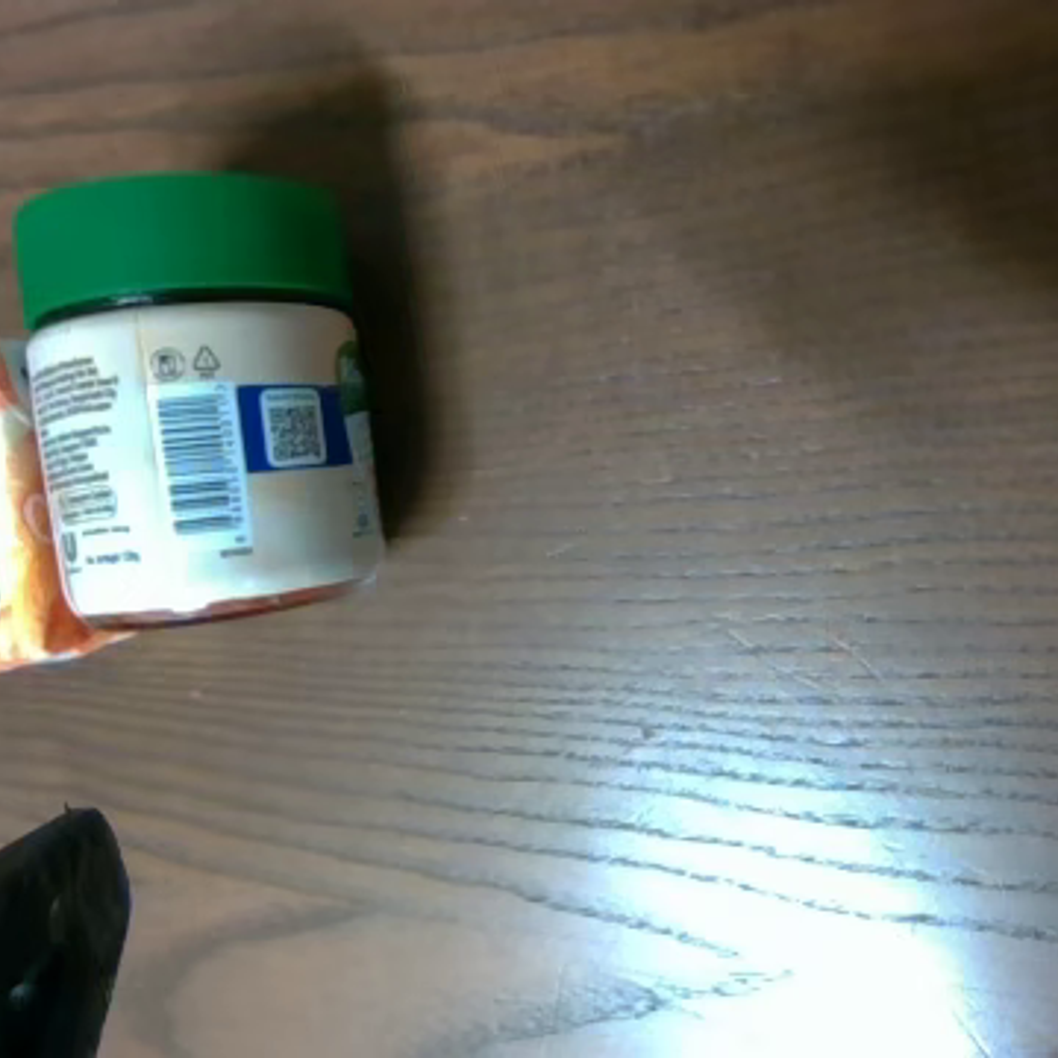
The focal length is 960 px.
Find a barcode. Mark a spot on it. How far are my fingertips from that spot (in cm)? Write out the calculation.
Where the fingertips would meet: pixel (577, 875), depth ≈ 9.5 cm
Barcode: pixel (198, 427), depth ≈ 17.9 cm
Forward = object depth - fingertip depth = 17.9 - 9.5 = 8.4 cm
Right of the fingertips ≈ -7.1 cm
Down from the fingertips ≈ -5.3 cm
Straight-line distance = √(forward² + right² + down²) = √(8.4² + (-7.1)² + (-5.3)²) = 12.2 cm
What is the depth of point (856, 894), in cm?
20.3
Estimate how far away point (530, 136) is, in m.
0.210
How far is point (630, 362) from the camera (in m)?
0.208
